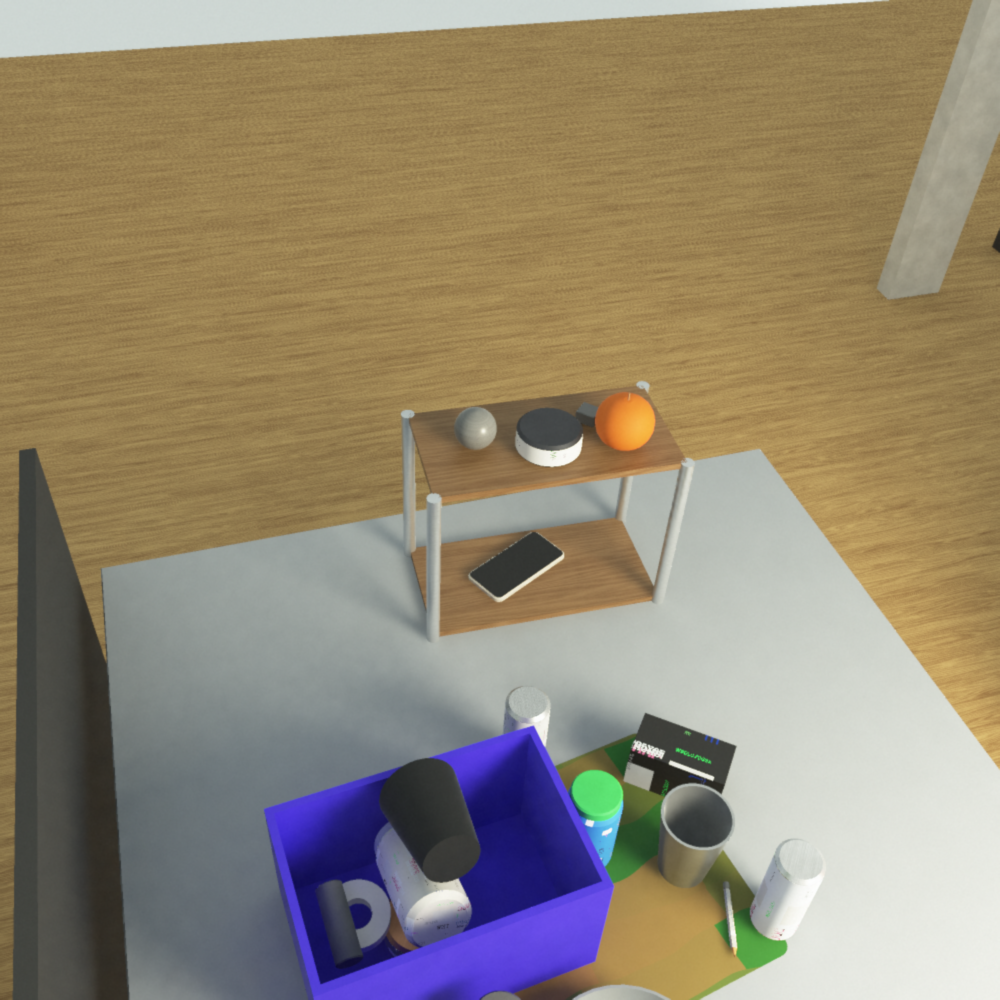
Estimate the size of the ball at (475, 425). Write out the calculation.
Physical span ≈ 5.3 cm
Edge pixels: (475, 407), (475, 449)
Span in the image = 449 − 407 = 42 px
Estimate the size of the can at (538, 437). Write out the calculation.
Physical span ≈ 8.2 cm
Edge pixels: (516, 437), (581, 437)
Span in the image = 581 − 516 = 65 px
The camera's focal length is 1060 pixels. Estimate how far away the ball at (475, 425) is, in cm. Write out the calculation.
Distance = focal length × physical span ÷ span in the image = 1060 × 5.3 ÷ 42 = 133.8 cm
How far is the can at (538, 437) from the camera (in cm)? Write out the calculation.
Distance = focal length × physical span ÷ span in the image = 1060 × 8.2 ÷ 65 = 133.7 cm
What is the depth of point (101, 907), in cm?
125.7
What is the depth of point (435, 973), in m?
1.019
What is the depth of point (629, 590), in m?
1.548
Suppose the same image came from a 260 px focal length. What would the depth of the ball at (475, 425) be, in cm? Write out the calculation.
Distance = focal length × physical span ÷ span in the image = 260 × 5.3 ÷ 42 = 32.8 cm
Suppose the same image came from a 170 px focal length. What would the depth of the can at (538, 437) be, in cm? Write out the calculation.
Distance = focal length × physical span ÷ span in the image = 170 × 8.2 ÷ 65 = 21.4 cm
